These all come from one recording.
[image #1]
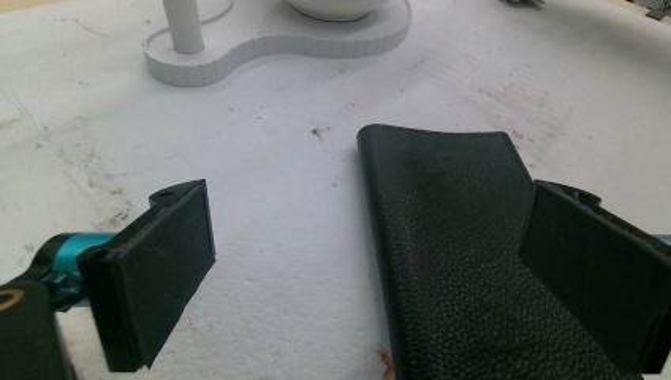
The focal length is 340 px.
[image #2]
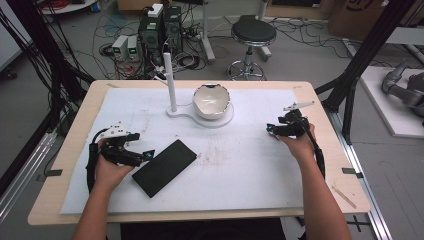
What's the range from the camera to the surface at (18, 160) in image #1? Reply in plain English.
The surface at (18, 160) in image #1 appears at a camera distance of 17.5 cm.

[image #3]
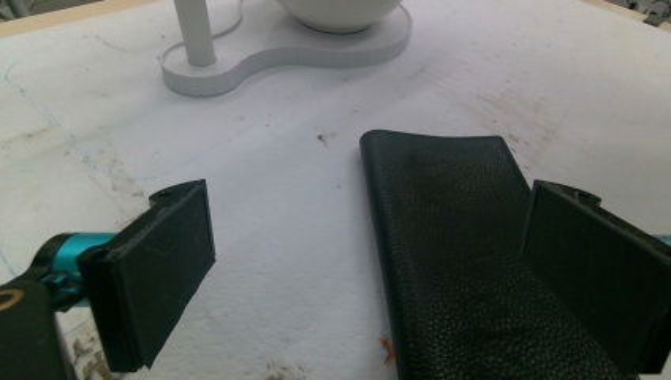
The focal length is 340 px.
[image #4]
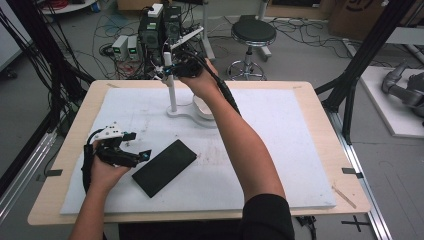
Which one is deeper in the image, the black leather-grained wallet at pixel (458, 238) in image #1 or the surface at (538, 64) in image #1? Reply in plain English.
Checking the surface at (538, 64) in image #1 against the black leather-grained wallet at pixel (458, 238) in image #1, the farther from the camera turns out to be the surface at (538, 64) in image #1.

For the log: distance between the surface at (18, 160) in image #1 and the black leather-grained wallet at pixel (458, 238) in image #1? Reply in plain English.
A string stretched from the surface at (18, 160) in image #1 to the black leather-grained wallet at pixel (458, 238) in image #1 would measure 22.4 cm.

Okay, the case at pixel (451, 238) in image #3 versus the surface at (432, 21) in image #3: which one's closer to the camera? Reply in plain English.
In the depth comparison of the case at pixel (451, 238) in image #3 and the surface at (432, 21) in image #3, the closer one is the case at pixel (451, 238) in image #3.

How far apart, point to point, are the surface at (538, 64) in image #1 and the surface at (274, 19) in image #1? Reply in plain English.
The segment joining the surface at (538, 64) in image #1 and the surface at (274, 19) in image #1 has a length of 25.1 cm.

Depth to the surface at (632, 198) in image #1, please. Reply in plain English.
Along the camera's viewing axis, the surface at (632, 198) in image #1 is 22.0 cm out.

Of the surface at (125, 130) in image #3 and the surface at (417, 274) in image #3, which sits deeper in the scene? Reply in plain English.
Of the pair the surface at (125, 130) in image #3 and the surface at (417, 274) in image #3, the one farther out is the surface at (125, 130) in image #3.

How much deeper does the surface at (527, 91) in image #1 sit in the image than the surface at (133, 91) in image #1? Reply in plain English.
Compared with the surface at (133, 91) in image #1, the surface at (527, 91) in image #1 is farther from the lens by 6.5 cm.

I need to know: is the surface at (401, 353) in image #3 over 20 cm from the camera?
nope

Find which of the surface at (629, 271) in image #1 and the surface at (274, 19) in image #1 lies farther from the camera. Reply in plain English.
Of the pair the surface at (629, 271) in image #1 and the surface at (274, 19) in image #1, the one farther out is the surface at (274, 19) in image #1.

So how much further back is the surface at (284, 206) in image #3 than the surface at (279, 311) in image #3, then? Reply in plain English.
Seen from the camera, the surface at (284, 206) in image #3 lies further off than the surface at (279, 311) in image #3 by about 4.1 cm.

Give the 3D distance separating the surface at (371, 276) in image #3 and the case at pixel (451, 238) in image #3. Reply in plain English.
Measured in 3D, the distance from the surface at (371, 276) in image #3 to the case at pixel (451, 238) in image #3 is 4.4 cm.

